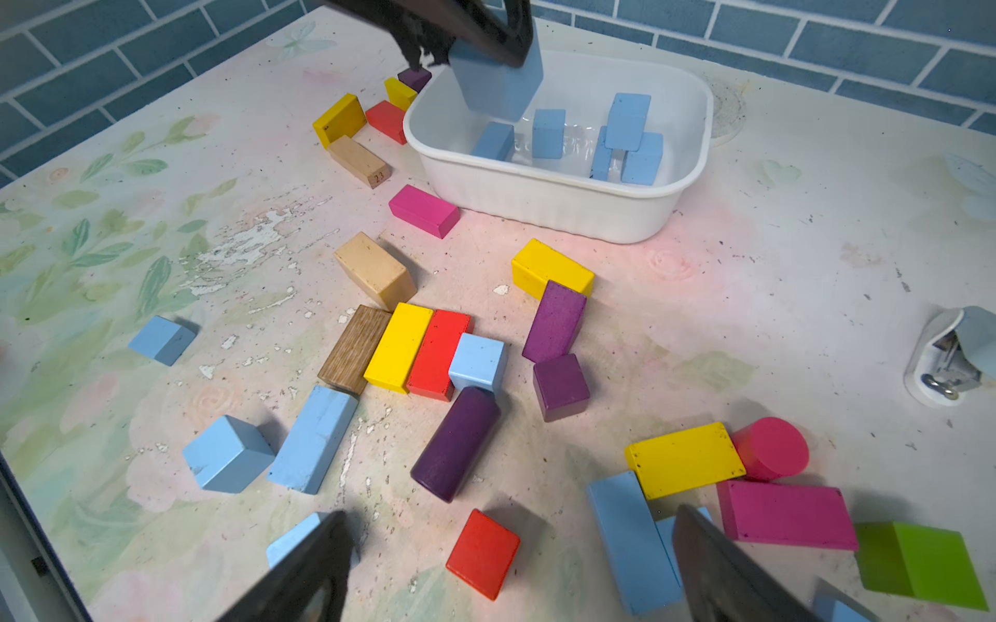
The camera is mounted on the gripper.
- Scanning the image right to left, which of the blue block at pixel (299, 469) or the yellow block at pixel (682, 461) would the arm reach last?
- The blue block.
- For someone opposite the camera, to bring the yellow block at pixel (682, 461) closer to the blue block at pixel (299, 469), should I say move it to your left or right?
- Right.
